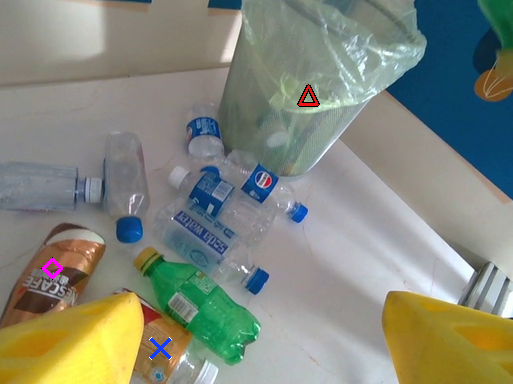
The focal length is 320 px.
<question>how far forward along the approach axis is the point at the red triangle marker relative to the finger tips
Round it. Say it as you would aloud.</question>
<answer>thirty-seven centimetres</answer>
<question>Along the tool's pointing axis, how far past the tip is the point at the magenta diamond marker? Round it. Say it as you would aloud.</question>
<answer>seventeen centimetres</answer>
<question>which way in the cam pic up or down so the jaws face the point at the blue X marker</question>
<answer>down</answer>
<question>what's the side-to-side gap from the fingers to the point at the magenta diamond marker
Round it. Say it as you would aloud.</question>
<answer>twenty centimetres left</answer>
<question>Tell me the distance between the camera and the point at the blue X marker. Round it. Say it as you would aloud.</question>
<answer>twenty-nine centimetres</answer>
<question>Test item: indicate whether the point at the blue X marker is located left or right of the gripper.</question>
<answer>left</answer>
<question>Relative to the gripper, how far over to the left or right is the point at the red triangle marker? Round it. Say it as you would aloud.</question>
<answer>seven centimetres right</answer>
